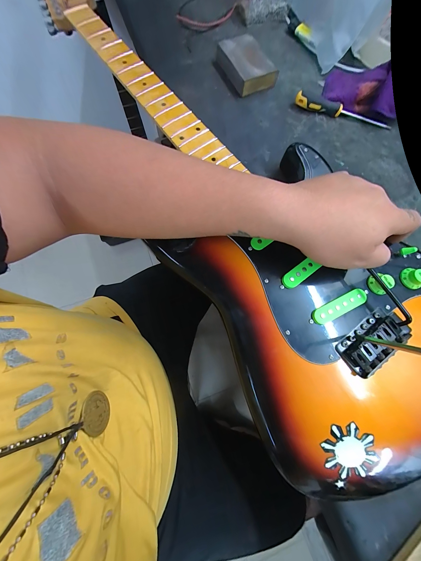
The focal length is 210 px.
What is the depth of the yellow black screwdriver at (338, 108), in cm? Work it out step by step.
Edge pixels: (295, 95), (388, 129)
Physical size parallel to the image plane ≈ 17.2 cm
Apparent size = √((388 − 295)² + (129 − 95)²) = 99 px
Distance from the camera = focal length × physical size ÷ apparent size = 210 × 17.2 ÷ 99 = 36.5 cm
